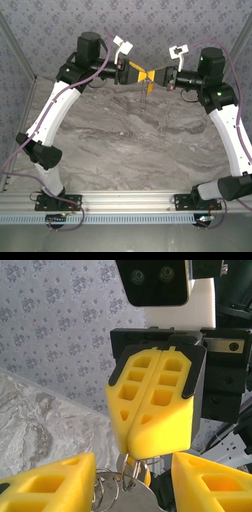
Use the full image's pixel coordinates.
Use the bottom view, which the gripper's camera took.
<question>How deep is the flat metal blade at pixel (133,499) relative to the fingertips, in the gripper's pointing direction (centimetres)? Leave out the unit.</question>
<answer>0.5</answer>
<question>For the fingers to point straight at the flat metal blade at pixel (133,499), how much horizontal and vertical travel is needed (centimetres)? Leave out the unit. Positive means right and up.</question>
<answer>(0.0, -3.2)</answer>
